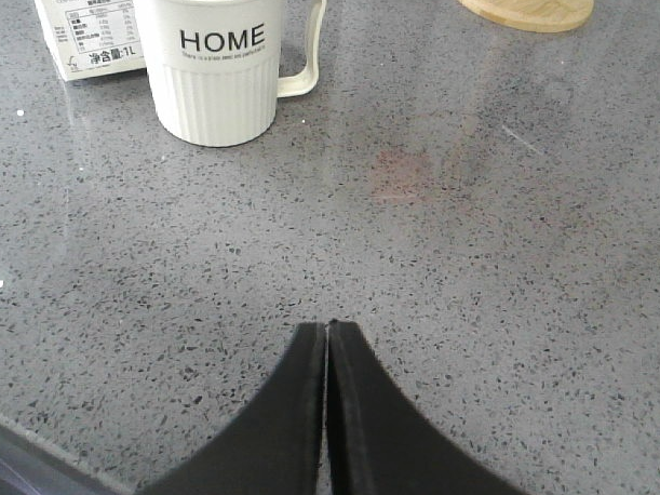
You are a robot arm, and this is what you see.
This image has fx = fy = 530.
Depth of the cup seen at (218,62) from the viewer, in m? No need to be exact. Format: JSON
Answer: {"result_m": 0.28}
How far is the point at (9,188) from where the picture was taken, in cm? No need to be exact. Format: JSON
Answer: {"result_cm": 29}
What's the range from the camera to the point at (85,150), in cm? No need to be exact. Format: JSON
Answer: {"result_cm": 31}
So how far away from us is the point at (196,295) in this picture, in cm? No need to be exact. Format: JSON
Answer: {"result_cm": 26}
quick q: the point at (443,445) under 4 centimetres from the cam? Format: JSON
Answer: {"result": false}
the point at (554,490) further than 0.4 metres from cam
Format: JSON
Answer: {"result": false}
